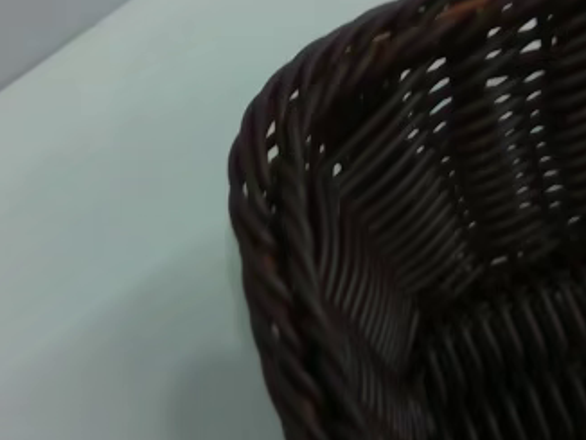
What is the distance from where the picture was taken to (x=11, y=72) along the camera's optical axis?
0.42 meters

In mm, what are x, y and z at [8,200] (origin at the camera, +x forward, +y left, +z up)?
(401, 106, 7)

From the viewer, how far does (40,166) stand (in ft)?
1.33

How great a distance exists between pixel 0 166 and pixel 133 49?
69 mm

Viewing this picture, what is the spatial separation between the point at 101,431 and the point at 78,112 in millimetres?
128

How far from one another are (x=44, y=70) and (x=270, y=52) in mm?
90

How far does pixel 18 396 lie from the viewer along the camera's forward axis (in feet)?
1.19

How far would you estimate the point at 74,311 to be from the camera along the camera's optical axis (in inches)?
14.78

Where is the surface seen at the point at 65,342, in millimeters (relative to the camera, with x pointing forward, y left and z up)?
(371, 78, -42)

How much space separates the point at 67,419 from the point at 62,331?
32mm

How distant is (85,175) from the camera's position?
401mm

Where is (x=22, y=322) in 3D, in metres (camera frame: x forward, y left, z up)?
(0.377, 0.094, -0.036)

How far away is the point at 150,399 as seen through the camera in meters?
0.36

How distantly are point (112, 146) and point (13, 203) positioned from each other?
42mm

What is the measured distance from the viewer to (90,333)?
371 millimetres

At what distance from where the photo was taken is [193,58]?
0.42 metres

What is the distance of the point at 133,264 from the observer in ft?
1.25

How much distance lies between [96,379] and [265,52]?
13.9 cm
